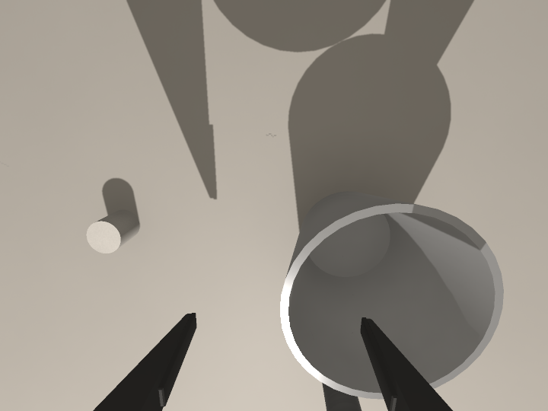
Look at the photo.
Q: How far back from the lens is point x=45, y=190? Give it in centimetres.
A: 18.1
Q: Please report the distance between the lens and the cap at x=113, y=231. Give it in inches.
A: 6.4
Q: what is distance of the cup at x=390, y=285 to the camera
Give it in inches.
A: 6.5
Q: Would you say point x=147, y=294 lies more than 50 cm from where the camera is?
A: No.
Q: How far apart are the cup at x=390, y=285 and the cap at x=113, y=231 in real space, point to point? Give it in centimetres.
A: 15.2
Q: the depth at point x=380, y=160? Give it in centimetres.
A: 17.3
